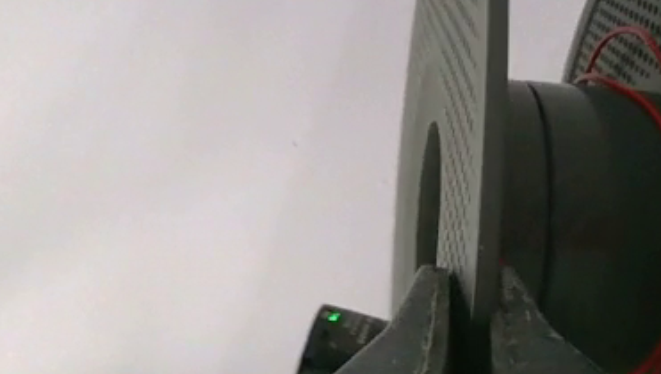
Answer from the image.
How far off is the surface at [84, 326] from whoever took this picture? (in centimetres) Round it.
87 centimetres
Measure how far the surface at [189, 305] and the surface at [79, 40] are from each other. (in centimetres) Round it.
29 centimetres
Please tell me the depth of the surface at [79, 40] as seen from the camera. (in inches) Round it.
32 inches
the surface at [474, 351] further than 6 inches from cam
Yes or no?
no
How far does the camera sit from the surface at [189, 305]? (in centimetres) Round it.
84 centimetres
